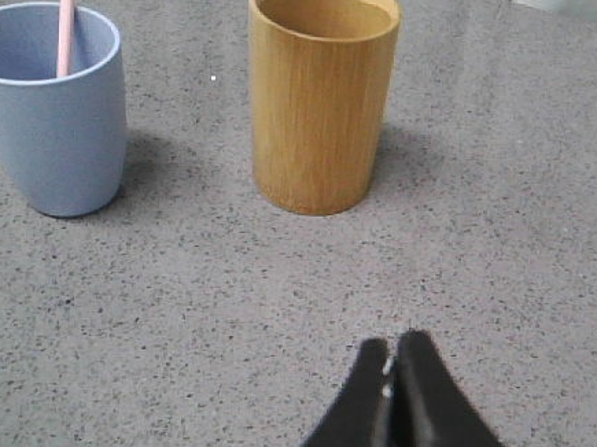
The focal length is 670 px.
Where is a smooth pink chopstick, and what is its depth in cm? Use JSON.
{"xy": [70, 6], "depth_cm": 36.1}
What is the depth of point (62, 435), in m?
0.31
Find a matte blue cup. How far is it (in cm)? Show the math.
Location: (55, 129)
Edge pixels: (38, 3), (48, 214)
Apparent span = sqrt((48 - 38)**2 + (214 - 3)**2) = 211 px
Actual span ~ 11.7 cm
Distance = focal length * actual span / apparent span = 670 * 11.7 / 211 = 37.2 cm
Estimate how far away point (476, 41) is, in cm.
62.5
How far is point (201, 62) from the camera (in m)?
0.53
